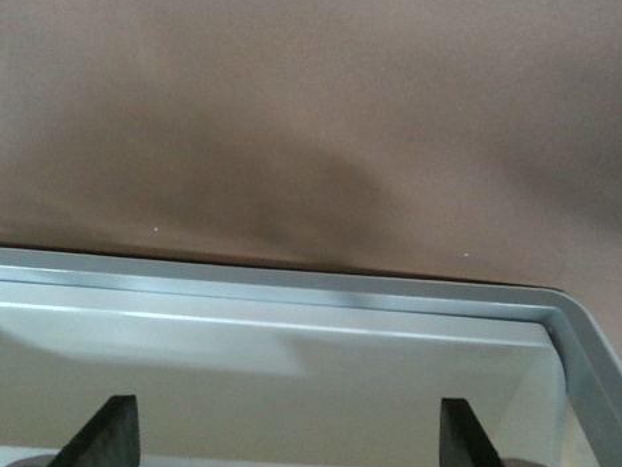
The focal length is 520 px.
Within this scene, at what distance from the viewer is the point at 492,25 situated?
0.503 feet

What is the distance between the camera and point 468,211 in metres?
0.19

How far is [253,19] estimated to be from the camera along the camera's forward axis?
157 mm

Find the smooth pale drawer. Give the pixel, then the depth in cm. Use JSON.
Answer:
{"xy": [291, 372], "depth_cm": 21.1}

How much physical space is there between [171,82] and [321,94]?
0.163ft

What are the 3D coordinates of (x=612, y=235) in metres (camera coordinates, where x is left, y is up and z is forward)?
(-0.116, -0.001, 0.194)

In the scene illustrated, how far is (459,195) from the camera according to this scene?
0.19 meters

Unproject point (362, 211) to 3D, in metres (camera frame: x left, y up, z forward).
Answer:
(-0.020, 0.008, 0.195)

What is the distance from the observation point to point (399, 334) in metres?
0.20

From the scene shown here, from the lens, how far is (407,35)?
0.513 ft

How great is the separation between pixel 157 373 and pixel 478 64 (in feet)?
0.56

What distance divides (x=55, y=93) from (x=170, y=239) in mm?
67

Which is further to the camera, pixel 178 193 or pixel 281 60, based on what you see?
pixel 178 193

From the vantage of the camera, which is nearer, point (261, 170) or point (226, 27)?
point (226, 27)

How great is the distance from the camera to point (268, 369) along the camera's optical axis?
211 mm

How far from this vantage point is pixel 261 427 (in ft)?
0.77

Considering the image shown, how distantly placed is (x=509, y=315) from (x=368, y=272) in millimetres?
59

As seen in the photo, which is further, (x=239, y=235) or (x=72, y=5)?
(x=239, y=235)
